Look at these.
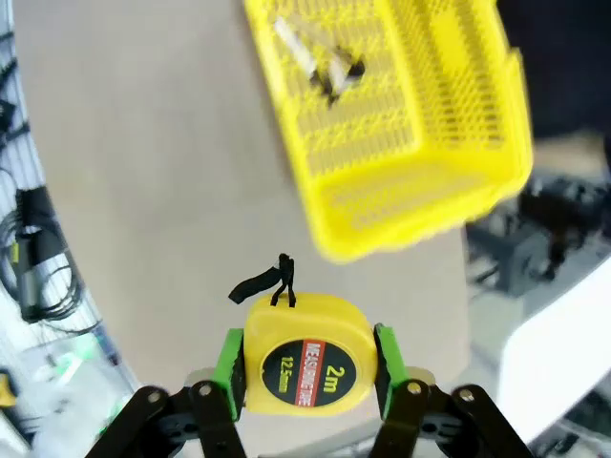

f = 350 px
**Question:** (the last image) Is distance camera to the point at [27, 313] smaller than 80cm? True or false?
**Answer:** true

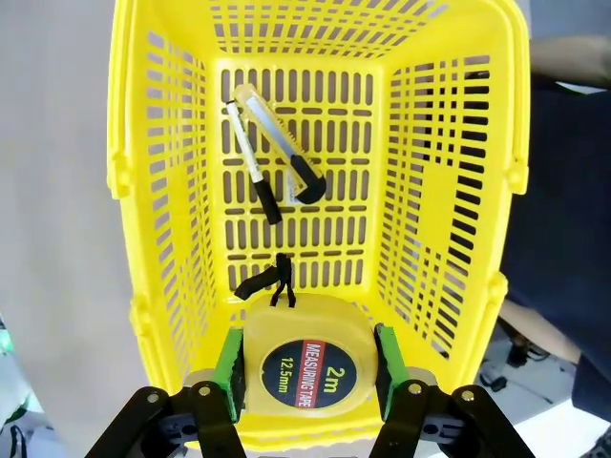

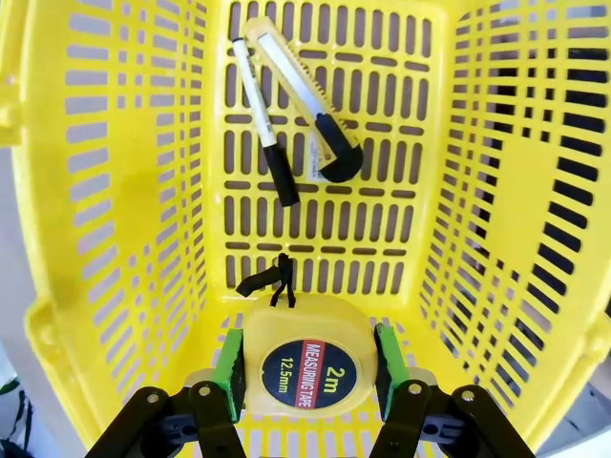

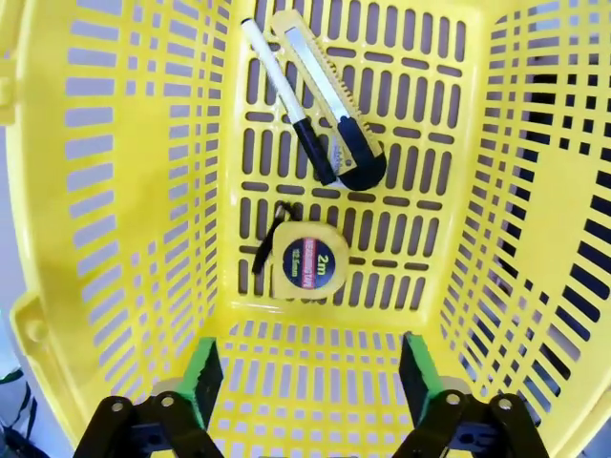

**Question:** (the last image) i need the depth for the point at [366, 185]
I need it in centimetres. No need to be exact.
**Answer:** 25

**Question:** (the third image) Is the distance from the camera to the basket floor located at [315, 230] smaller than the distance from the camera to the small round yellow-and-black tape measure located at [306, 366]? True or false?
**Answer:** false

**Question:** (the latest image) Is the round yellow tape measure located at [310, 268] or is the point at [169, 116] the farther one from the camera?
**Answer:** round yellow tape measure located at [310, 268]

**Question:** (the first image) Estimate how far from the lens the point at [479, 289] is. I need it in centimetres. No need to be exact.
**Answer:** 163

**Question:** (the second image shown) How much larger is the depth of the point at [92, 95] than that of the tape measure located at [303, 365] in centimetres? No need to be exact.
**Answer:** 19

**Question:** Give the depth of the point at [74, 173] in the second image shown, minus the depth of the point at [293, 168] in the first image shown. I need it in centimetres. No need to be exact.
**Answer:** -13

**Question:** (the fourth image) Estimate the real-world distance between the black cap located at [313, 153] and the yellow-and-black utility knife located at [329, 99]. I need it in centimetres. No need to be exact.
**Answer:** 4

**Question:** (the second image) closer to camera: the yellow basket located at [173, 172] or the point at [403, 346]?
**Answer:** yellow basket located at [173, 172]

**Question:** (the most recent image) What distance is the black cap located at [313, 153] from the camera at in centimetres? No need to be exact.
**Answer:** 24

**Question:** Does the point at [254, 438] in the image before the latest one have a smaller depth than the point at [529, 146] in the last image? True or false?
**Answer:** false

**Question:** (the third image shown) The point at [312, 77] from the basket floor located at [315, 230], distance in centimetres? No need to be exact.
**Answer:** 13

